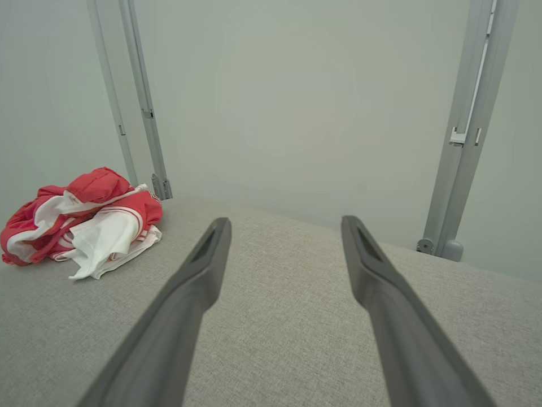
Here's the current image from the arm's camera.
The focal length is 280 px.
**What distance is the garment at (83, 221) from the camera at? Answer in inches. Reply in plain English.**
The z-distance from the camera to the garment at (83, 221) is 17.6in.

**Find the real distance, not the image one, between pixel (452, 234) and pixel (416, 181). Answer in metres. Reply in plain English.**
The distance of pixel (452, 234) from pixel (416, 181) is about 0.150m.

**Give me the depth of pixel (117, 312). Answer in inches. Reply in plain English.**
Looking through the camera, pixel (117, 312) is about 12.3in away.

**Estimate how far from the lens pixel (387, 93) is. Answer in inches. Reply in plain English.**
The range from the camera to pixel (387, 93) is 23.4in.

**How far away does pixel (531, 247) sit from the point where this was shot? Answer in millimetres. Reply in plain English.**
From the viewpoint of this photo, pixel (531, 247) is 553mm away.

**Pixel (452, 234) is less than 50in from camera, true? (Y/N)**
Y

